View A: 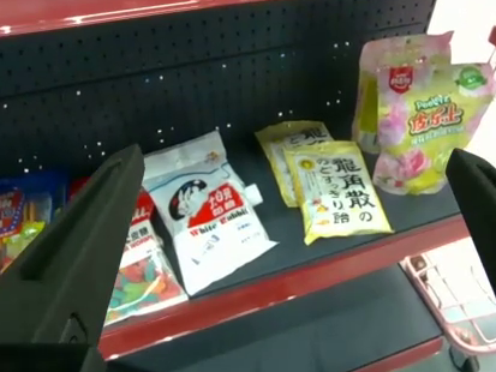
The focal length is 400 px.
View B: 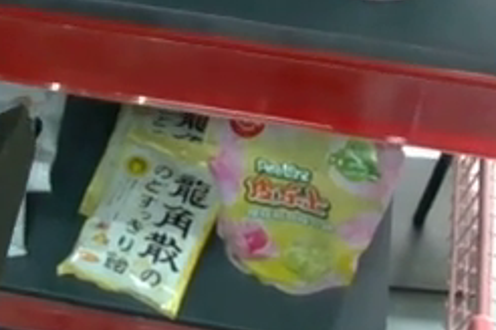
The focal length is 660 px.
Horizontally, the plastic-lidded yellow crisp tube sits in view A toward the right.
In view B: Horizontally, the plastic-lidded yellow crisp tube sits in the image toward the left.
